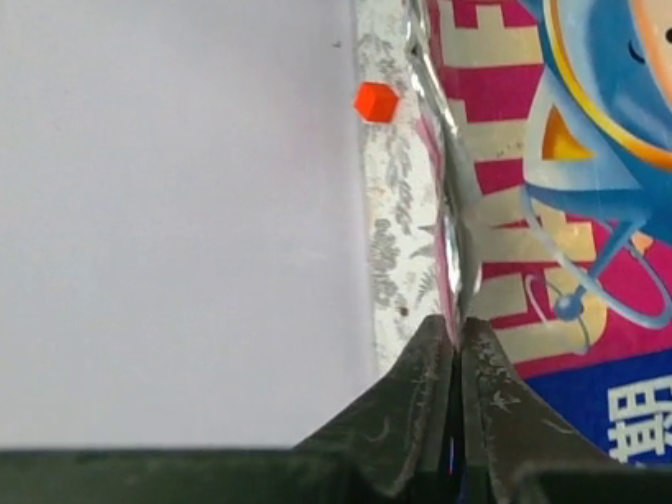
<question>Depth reading at the point at x=55, y=150, in mm?</question>
<answer>544 mm.</answer>
<question>As seen in the photo, which lies farther from the camera: the point at x=598, y=380 or the point at x=242, y=82?</question>
<answer>The point at x=242, y=82.</answer>
<question>Q: distance between the point at x=631, y=380 and the point at x=421, y=475, in mm?</question>
<answer>107 mm.</answer>
<question>The point at x=22, y=419 — depth, in mm?</question>
<answer>525 mm.</answer>
<question>Quick one: the point at x=631, y=380 or the point at x=421, y=475, which is farther out from the camera?</question>
<answer>The point at x=631, y=380.</answer>
